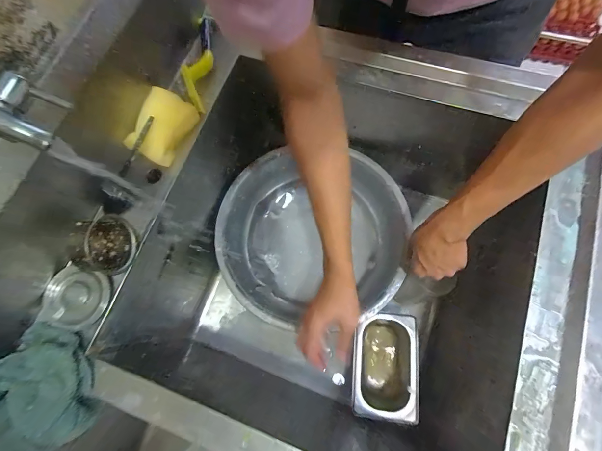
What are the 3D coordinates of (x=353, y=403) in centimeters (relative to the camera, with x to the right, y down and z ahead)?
(9.3, 31.7, 53.6)

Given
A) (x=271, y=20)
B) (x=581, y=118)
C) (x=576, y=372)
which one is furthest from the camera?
(x=576, y=372)

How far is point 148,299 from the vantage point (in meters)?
0.488

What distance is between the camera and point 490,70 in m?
0.451

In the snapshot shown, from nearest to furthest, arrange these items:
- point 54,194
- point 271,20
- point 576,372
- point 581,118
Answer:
1. point 271,20
2. point 581,118
3. point 576,372
4. point 54,194

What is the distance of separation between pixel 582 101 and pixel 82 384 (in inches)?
24.20

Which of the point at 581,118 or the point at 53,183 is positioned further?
the point at 53,183

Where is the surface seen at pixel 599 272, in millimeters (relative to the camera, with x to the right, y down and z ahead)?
(357, 57, 361)

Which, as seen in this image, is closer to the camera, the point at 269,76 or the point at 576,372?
the point at 576,372

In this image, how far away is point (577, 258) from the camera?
1.227 ft

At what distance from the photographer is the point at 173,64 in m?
0.494

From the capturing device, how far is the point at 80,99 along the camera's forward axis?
360 millimetres

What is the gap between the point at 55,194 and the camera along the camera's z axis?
373mm

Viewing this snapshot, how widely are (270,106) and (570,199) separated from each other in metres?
0.524

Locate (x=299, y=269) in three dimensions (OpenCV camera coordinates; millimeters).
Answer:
(-4, 104, 708)

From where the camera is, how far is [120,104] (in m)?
0.418

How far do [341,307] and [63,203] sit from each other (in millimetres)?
394

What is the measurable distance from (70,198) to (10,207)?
0.070m

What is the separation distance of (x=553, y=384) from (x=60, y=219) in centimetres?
62.4

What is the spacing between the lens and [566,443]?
0.314m

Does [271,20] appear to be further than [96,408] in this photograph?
No

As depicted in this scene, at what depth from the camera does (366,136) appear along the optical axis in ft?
2.106

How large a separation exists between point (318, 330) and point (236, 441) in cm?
16.5
